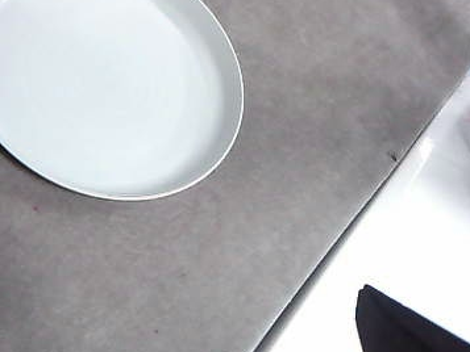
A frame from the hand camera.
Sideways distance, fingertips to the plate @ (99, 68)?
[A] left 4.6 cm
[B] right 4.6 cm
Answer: A
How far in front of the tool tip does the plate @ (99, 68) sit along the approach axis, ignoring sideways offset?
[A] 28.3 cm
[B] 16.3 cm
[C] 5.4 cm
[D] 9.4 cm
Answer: A
